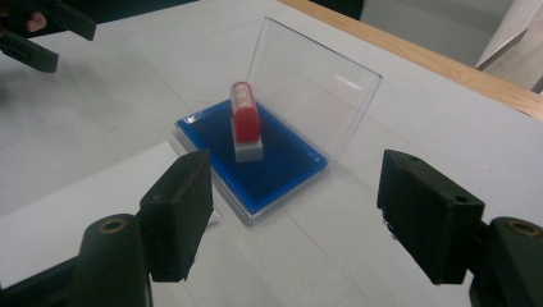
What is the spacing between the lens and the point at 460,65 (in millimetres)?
431

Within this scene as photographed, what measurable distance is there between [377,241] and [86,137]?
0.295 metres

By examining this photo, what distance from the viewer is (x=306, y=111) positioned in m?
0.276

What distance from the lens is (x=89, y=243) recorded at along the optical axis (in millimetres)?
60

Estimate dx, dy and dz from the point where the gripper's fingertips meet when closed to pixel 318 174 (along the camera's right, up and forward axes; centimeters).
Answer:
(3.2, -1.2, 12.8)

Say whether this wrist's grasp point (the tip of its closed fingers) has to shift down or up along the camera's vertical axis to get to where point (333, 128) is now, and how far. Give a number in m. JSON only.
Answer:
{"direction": "up", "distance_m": 0.029}

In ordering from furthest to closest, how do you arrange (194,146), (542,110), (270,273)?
(542,110) → (194,146) → (270,273)

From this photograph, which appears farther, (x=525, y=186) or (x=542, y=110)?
(x=542, y=110)

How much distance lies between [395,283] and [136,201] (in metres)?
0.208

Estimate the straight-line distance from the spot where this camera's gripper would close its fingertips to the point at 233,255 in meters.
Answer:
0.120

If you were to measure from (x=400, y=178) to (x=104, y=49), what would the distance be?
1.523 ft

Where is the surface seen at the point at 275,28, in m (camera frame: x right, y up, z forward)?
(0.005, 0.122, 0.272)

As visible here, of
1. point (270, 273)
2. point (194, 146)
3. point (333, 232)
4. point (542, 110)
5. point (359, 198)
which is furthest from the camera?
point (542, 110)

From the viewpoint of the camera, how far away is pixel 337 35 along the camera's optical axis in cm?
45.3

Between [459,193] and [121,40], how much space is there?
495 millimetres

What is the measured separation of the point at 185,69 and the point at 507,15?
1.597 m

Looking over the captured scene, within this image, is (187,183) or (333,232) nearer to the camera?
(187,183)

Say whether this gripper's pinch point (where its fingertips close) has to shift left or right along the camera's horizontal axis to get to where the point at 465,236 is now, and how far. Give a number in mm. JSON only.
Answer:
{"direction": "right", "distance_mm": 39}

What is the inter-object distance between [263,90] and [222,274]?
7.74 inches

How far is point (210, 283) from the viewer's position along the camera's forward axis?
7.49 inches

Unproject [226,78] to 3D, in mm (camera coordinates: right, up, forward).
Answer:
(-59, 97, 363)

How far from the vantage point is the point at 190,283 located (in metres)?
0.190

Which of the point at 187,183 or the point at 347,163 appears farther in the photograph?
the point at 347,163

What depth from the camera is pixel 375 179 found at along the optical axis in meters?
0.252

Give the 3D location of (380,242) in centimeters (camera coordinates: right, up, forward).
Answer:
(8.4, -6.8, 21.2)

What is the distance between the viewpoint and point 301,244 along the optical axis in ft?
0.688

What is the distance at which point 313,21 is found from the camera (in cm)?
49.1
